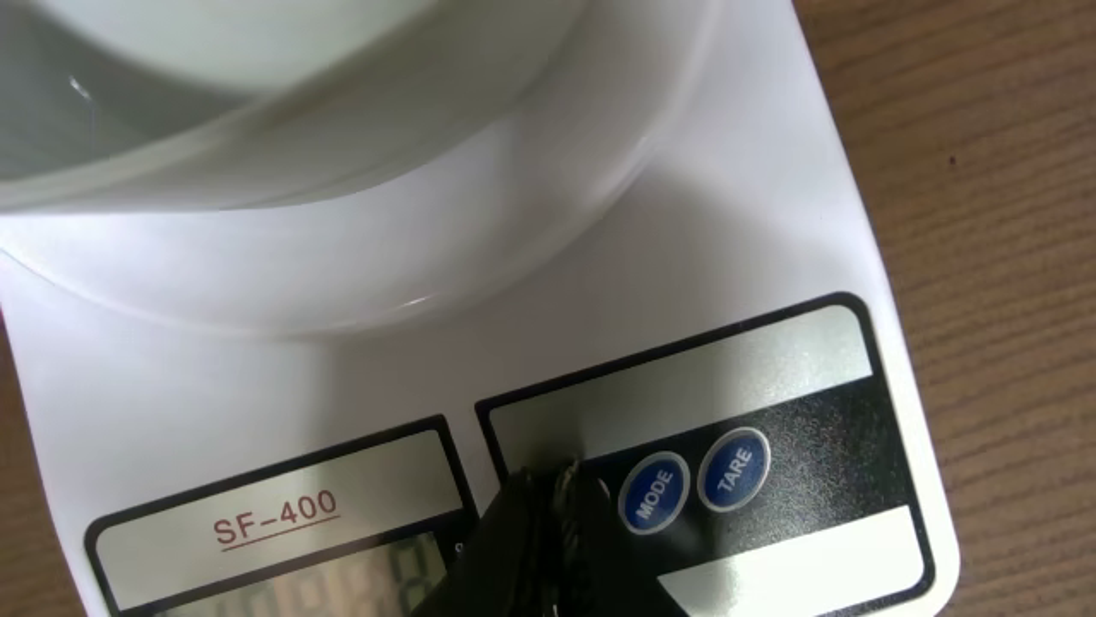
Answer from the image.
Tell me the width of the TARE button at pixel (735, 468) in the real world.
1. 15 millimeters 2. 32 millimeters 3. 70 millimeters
1
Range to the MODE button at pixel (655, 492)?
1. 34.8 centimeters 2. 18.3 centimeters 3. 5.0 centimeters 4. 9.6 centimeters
4
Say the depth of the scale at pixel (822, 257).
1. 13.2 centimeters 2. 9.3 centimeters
2
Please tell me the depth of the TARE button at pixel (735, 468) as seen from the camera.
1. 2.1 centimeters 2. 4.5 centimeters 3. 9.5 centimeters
3
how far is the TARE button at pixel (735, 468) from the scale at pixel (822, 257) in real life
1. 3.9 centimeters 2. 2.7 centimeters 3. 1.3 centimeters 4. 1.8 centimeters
1
